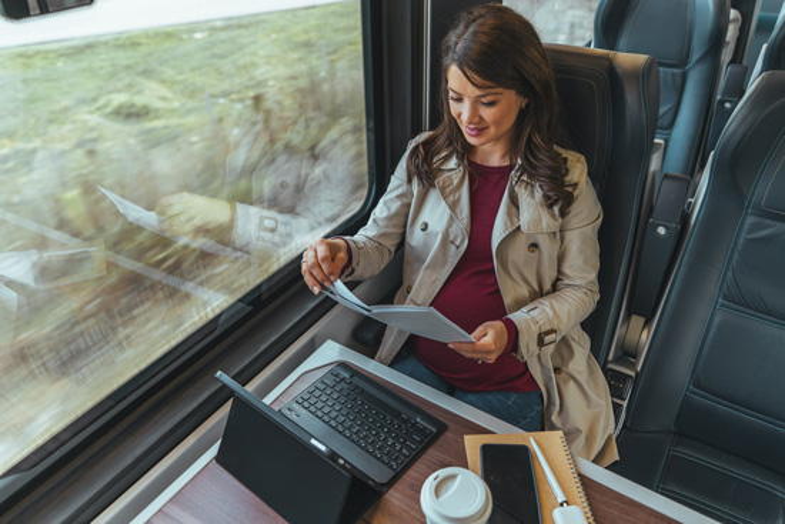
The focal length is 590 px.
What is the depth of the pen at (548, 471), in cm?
91.4
